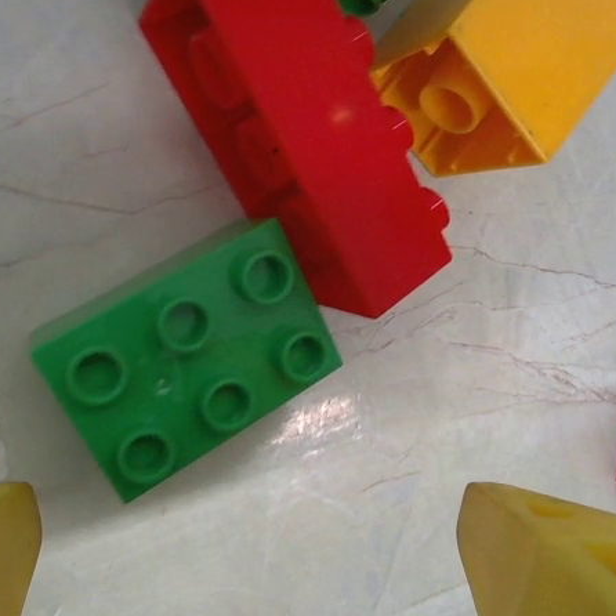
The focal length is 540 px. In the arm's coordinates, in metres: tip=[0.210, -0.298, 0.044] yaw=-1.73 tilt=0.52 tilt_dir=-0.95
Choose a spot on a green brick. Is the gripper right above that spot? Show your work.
Green brick: at (174, 361)
Spot straight below the gripper: (202, 459)
Error right in the picture ≈ -0.011 m
Error up in the picture ≈ 0.027 m
Picture right, in the arm's axes = (cos(yaw), sin(yaw)) = (cos(-1.73), sin(-1.73)) = (-0.159, -0.987)
Picture up, in the arm's axes = (-sin(yaw), cos(yaw)) = (0.987, -0.159)
Move = error right · picture right + error up · picture up = -0.011 · (-0.159, -0.987) + 0.027 · (0.987, -0.159) = (0.028, 0.007) m
Goal = tip + move = (0.210, -0.298) + (0.028, 0.007) = (0.238, -0.291) m
Distance to move = √(0.028² + 0.007²) = 0.029 m
Lined up (within 0.02 m)? 0.029 ≥ 0.02, so no
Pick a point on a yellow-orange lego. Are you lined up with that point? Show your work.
Yellow-orange lego: at (493, 64)
Spot straight below the gripper: (202, 459)
Error right in the picture ≈ 0.041 m
Error up in the picture ≈ 0.077 m
Picture right, in the arm's axes = (cos(yaw), sin(yaw)) = (cos(-1.73), sin(-1.73)) = (-0.159, -0.987)
Picture up, in the arm's axes = (-sin(yaw), cos(yaw)) = (0.987, -0.159)
Move = error right · picture right + error up · picture up = 0.041 · (-0.159, -0.987) + 0.077 · (0.987, -0.159) = (0.069, -0.053) m
Goal = tip + move = (0.210, -0.298) + (0.069, -0.053) = (0.279, -0.351) m
Distance to move = √(0.069² + (-0.053)²) = 0.087 m
Lined up (within 0.02 m)? 0.087 ≥ 0.02, so no
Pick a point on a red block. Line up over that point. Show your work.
Red block: at (267, 64)
Spot straight below the gripper: (202, 459)
Error right in the picture ≈ 0.000 m
Error up in the picture ≈ 0.072 m
Picture right, in the arm's axes = (cos(yaw), sin(yaw)) = (cos(-1.73), sin(-1.73)) = (-0.159, -0.987)
Picture up, in the arm's axes = (-sin(yaw), cos(yaw)) = (0.987, -0.159)
Move = error right · picture right + error up · picture up = 0.000 · (-0.159, -0.987) + 0.072 · (0.987, -0.159) = (0.071, -0.011) m
Goal = tip + move = (0.210, -0.298) + (0.071, -0.011) = (0.281, -0.309) m
Distance to move = √(0.071² + (-0.011)²) = 0.072 m
Already lined up (within 0.02 m)? 0.072 ≥ 0.02, so no
